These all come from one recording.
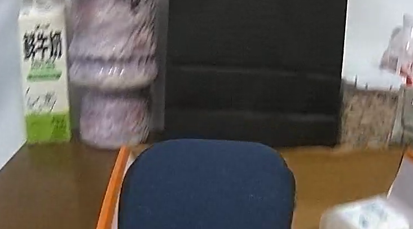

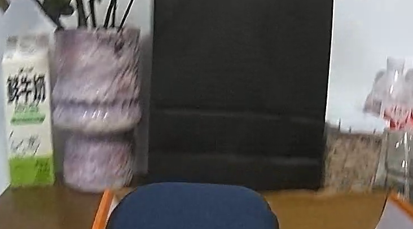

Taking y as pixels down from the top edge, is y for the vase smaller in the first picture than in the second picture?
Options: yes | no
yes
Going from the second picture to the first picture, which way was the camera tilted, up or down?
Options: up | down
down
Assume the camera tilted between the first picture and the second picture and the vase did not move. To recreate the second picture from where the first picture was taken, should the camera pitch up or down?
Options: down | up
up
